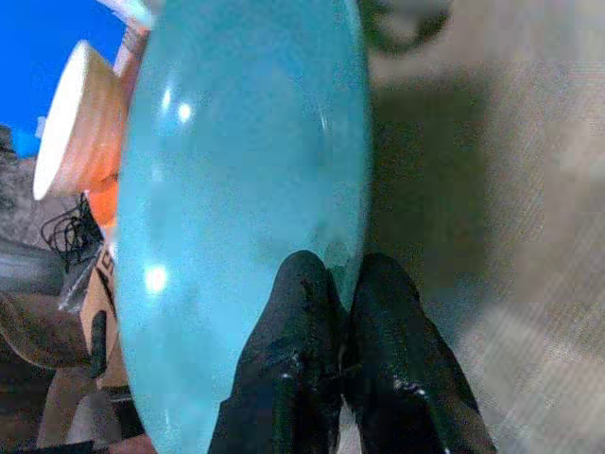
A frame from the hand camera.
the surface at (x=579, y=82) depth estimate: 10.1cm
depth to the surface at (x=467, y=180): 11.8cm
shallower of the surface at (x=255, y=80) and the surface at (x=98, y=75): the surface at (x=255, y=80)
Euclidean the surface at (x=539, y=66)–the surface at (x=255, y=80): 10.1cm
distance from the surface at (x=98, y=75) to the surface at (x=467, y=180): 32.9cm
